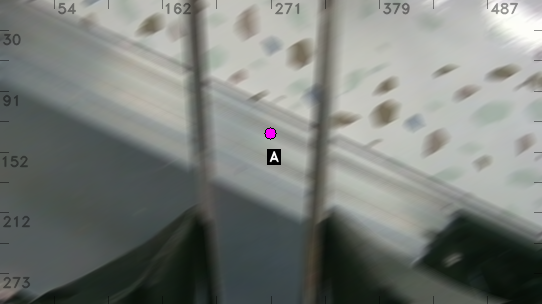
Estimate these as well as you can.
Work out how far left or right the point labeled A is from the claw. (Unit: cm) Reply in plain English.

Something like 0.4 cm to the right.

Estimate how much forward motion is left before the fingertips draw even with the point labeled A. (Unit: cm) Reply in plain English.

15.0 cm more.

